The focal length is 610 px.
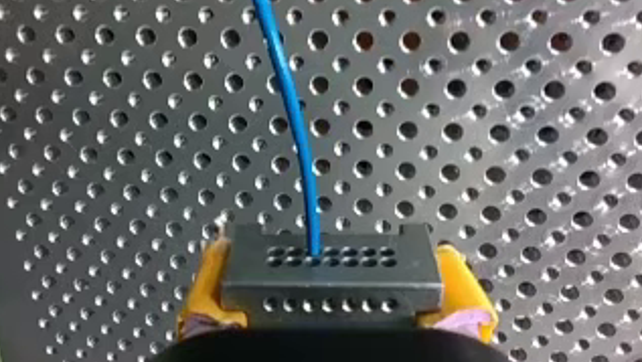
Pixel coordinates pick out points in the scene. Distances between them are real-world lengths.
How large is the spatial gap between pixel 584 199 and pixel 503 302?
69 mm

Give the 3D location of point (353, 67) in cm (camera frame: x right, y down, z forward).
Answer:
(1.4, -5.0, 26.9)

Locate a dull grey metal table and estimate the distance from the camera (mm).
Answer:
(547, 69), 256 mm

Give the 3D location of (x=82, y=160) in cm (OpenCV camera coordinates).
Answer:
(-12.3, -1.0, 31.4)

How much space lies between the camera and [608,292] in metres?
0.30

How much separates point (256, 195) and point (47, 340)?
17.5 cm

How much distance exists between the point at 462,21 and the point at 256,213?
0.14 metres

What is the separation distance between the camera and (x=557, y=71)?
255 mm

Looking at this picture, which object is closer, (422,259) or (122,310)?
(422,259)

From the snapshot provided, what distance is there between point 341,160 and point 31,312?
216 mm

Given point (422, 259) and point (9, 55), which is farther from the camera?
point (9, 55)

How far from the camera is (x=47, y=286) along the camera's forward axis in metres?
0.36

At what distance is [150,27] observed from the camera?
0.28 metres

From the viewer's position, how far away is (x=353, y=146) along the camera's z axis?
285mm

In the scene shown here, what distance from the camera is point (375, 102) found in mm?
274

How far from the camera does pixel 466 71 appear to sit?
262mm

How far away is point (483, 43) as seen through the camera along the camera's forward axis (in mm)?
256

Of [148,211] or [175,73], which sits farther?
[148,211]
